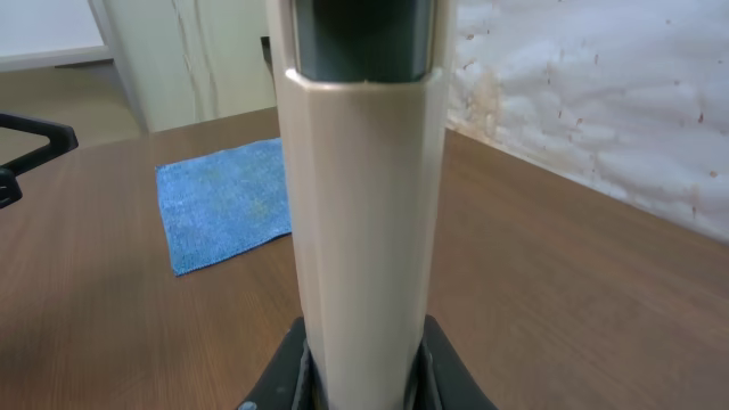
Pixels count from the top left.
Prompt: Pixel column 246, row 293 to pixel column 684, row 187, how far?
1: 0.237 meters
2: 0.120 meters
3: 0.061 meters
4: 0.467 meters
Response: 4

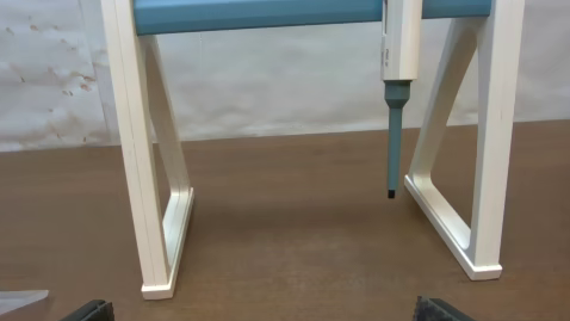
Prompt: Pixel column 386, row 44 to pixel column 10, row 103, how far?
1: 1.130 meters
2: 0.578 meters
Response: 2

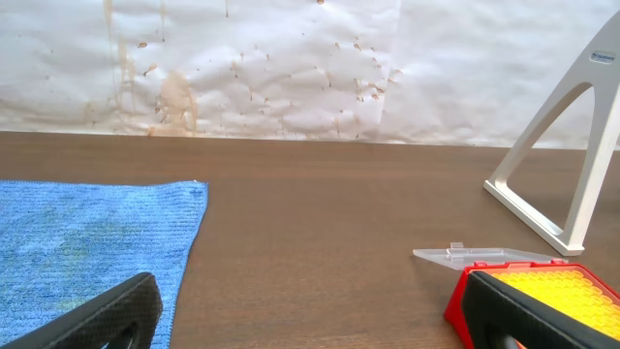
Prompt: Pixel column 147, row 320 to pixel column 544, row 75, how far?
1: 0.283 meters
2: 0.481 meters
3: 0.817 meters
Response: 3

